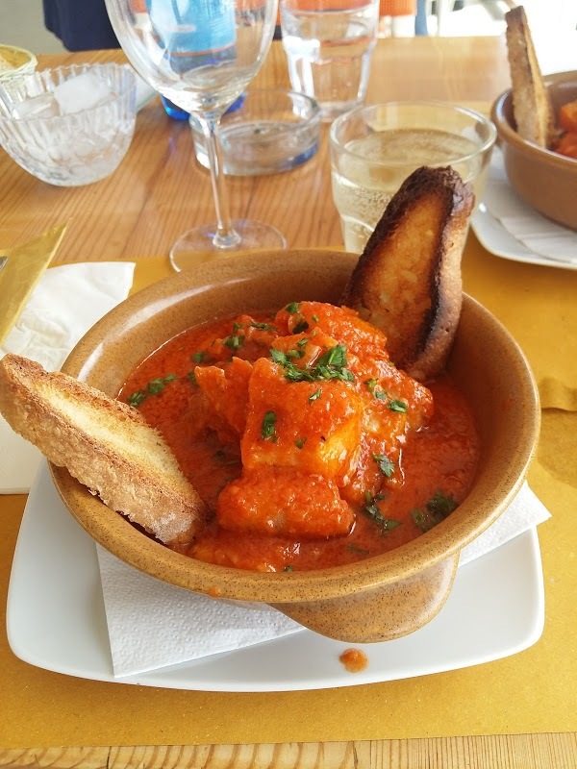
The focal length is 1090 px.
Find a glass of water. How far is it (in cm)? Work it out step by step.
Position in the image: (398, 154)
Endpoints: (333, 188), (485, 117)
Span in the image = √((485 − 333)² + (188 − 117)²) = 168 px
Actual span ≈ 9.9 cm
Distance = focal length × actual span / span in the image = 1090 × 9.9 / 168 = 64.2 cm
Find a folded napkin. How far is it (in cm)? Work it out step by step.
Position in the image: (220, 622)
Endpoints: (109, 633), (547, 514)
Span in the image = √((547 − 109)² + (633 − 514)²) = 454 px
Actual span ≈ 17.0 cm
Distance = focal length × actual span / span in the image = 1090 × 17.0 / 454 = 40.8 cm
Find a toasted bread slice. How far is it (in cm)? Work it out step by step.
Position in the image: (415, 271)
Endpoints: (402, 367), (431, 169)
Span in the image = √((431 − 402)² + (367 − 169)²) = 200 px
Actual span ≈ 8.8 cm
Distance = focal length × actual span / span in the image = 1090 × 8.8 / 200 = 48.0 cm
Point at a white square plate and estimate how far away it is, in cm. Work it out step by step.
Position in the image: (272, 665)
Endpoints: (11, 604), (541, 631)
Span in the image = √((541 − 11)² + (631 − 604)²) = 531 px
Actual span ≈ 19.8 cm
Distance = focal length × actual span / span in the image = 1090 × 19.8 / 531 = 40.6 cm
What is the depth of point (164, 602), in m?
0.412
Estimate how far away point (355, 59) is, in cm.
80.6
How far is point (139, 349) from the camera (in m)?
0.499
